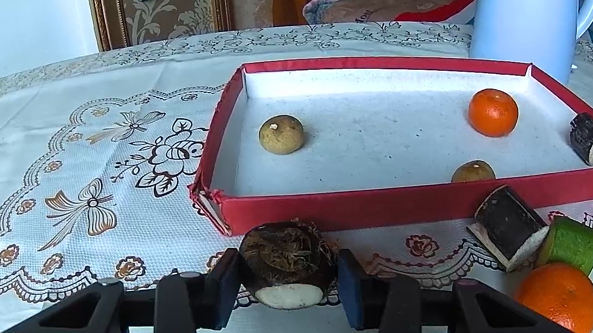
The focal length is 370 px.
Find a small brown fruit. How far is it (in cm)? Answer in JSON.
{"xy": [281, 135], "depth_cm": 25.1}
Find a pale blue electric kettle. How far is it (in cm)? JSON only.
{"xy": [529, 19], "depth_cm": 34.5}
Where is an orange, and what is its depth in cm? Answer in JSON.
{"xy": [493, 112], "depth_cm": 25.8}
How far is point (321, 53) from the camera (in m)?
0.456
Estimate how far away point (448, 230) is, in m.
0.195
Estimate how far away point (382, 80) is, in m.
0.342
